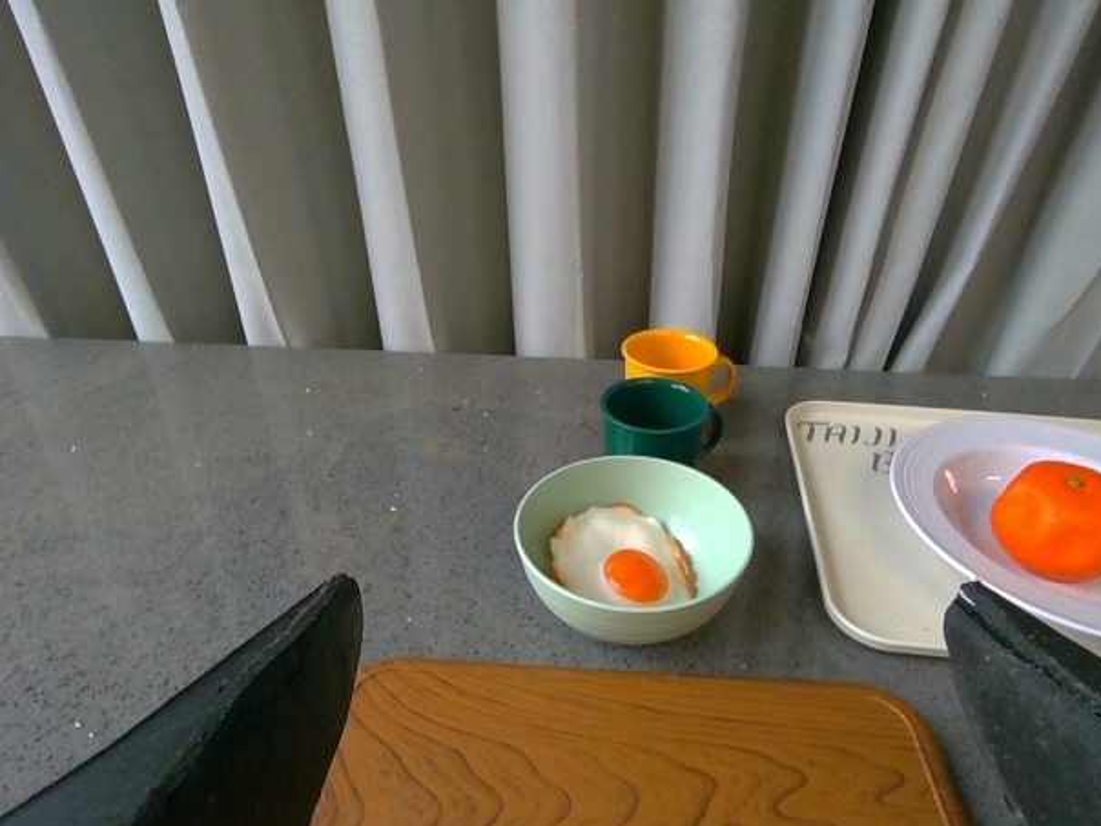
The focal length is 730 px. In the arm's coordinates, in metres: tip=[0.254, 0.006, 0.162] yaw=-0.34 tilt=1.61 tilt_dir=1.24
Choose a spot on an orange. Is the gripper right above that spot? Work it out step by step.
Orange: pixel (1059, 518)
Spot straight below the gripper: below the image
Offset right in the image ≈ 0.268 m
Offset up in the image ≈ 0.267 m
Image right, in the arm's axes = (cos(yaw), sin(yaw)) = (cos(-0.34), sin(-0.34)) = (0.943, -0.333)
Image up, in the arm's axes = (-sin(yaw), cos(yaw)) = (0.333, 0.943)
Move = offset right * image right + offset up * image up = 0.268 * (0.943, -0.333) + 0.267 * (0.333, 0.943) = (0.342, 0.163) m
Target = tip + move = (0.254, 0.006) + (0.342, 0.163) = (0.596, 0.169) m
Length of the move = sqrt(0.342^2 + 0.163^2) = 0.379 m
Lined up (within 0.02 m)? 0.379 >= 0.02, so no
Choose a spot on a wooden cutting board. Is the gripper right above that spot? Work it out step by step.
Wooden cutting board: pixel (476, 766)
Spot straight below the gripper: below the image
Offset right in the image ≈ -0.049 m
Offset up in the image ≈ 0.135 m
Image right, in the arm's axes = (cos(yaw), sin(yaw)) = (cos(-0.34), sin(-0.34)) = (0.943, -0.333)
Image up, in the arm's axes = (-sin(yaw), cos(yaw)) = (0.333, 0.943)
Move = offset right * image right + offset up * image up = -0.049 * (0.943, -0.333) + 0.135 * (0.333, 0.943) = (-0.001, 0.144) m
Target = tip + move = (0.254, 0.006) + (-0.001, 0.144) = (0.253, 0.150) m
Length of the move = sqrt((-0.001)^2 + 0.144^2) = 0.144 m
Lined up (within 0.02 m)? 0.144 >= 0.02, so no
